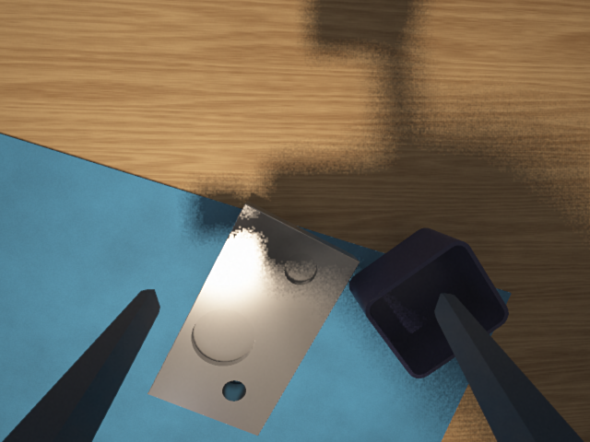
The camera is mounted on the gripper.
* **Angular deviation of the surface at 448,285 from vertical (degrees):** 90
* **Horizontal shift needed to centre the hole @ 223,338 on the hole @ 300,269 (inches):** 2.5
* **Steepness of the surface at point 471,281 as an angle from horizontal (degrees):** 90
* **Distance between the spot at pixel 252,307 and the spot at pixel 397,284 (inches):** 3.4
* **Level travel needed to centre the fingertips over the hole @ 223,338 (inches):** 2.8
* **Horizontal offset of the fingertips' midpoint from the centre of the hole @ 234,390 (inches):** 4.0
